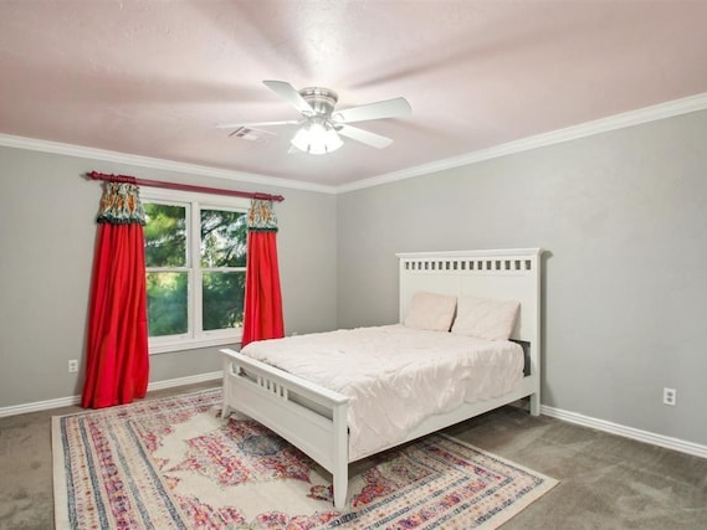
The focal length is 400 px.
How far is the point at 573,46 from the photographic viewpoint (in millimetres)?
2042

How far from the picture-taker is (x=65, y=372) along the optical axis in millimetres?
3716

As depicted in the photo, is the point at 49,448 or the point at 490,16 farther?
the point at 49,448

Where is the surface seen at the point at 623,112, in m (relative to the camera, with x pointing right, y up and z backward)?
(1.97, 1.12, -2.94)

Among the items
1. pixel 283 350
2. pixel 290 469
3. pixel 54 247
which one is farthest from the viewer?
pixel 54 247

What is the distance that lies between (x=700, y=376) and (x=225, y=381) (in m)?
3.44

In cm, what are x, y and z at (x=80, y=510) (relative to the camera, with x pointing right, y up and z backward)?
(-141, -127, -210)

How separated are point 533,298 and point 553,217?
0.71 meters

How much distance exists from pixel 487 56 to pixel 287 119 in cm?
153

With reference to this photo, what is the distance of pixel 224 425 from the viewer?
3245 mm

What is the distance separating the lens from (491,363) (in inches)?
120

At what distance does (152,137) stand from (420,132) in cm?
227

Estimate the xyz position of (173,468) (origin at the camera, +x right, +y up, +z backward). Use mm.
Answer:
(-1129, -1278, -2542)

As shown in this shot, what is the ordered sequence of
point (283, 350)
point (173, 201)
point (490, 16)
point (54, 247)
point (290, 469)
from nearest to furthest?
point (490, 16)
point (290, 469)
point (283, 350)
point (54, 247)
point (173, 201)

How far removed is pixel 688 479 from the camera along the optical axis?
7.81ft

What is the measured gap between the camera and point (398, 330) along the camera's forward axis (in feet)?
13.1

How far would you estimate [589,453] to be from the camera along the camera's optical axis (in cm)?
272

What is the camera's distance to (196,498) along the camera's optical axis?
2225 mm

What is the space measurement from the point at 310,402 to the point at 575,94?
262 centimetres

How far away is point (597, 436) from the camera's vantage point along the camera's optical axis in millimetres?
3013

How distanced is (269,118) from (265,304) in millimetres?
2372

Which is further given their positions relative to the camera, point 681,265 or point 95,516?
point 681,265

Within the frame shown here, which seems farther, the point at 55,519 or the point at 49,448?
the point at 49,448
